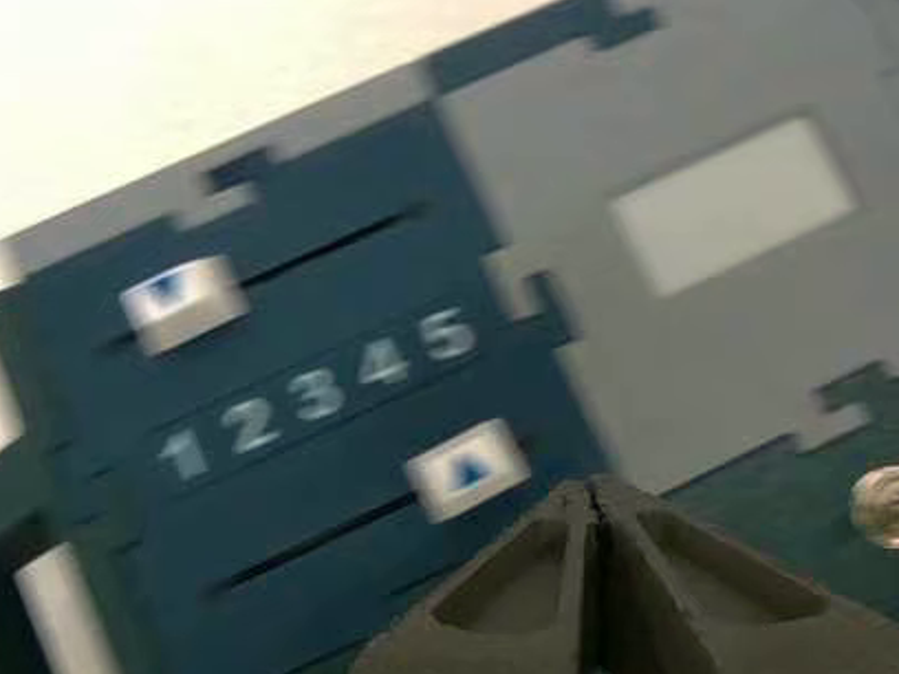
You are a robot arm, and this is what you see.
Q: What's your best estimate of how long the bottom slider located at <463, 470> is?
A: 22 millimetres
Q: Report the longest visible dimension of the twin white knob located at <177, 300>.
A: 22 millimetres
Q: Could you tell me the width of the twin white knob located at <177, 300>?
A: 14 millimetres
